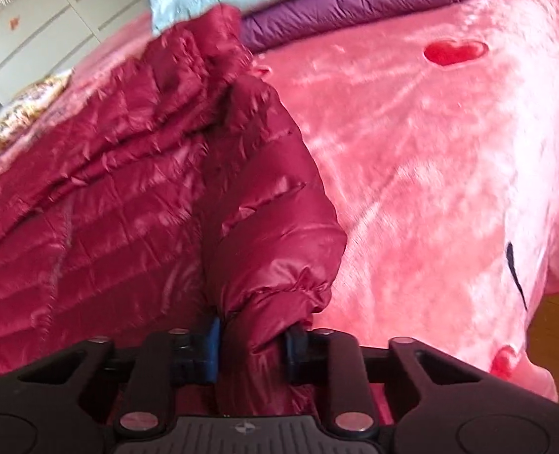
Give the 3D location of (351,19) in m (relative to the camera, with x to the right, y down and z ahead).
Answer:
(0.090, -0.248, 0.385)

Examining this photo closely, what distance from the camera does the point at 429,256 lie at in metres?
0.178

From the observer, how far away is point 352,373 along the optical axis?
7.6 cm

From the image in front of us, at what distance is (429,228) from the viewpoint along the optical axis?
0.612 feet

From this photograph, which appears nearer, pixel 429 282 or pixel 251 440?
pixel 251 440

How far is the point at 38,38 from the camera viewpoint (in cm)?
173.6

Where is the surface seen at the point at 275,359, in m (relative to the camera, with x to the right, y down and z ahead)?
(-0.001, 0.041, 0.108)

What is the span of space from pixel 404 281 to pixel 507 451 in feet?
0.444

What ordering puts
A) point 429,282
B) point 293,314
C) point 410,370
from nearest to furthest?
point 410,370 → point 293,314 → point 429,282

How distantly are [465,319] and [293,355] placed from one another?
0.100 m

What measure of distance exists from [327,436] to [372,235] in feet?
0.500

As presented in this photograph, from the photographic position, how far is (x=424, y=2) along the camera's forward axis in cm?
35.6

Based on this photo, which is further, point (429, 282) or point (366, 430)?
point (429, 282)

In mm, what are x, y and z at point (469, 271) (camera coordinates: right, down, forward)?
(96, 22, 166)

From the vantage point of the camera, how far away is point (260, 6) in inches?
15.41

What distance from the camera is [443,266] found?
6.77 inches

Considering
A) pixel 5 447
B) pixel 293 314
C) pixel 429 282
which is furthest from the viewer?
pixel 429 282

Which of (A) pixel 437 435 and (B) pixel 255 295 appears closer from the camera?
(A) pixel 437 435

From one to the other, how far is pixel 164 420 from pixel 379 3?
45.4cm

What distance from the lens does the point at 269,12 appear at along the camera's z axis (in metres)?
0.399

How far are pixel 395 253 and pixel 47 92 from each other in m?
1.103

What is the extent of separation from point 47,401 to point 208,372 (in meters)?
0.047

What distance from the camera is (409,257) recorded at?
182 millimetres
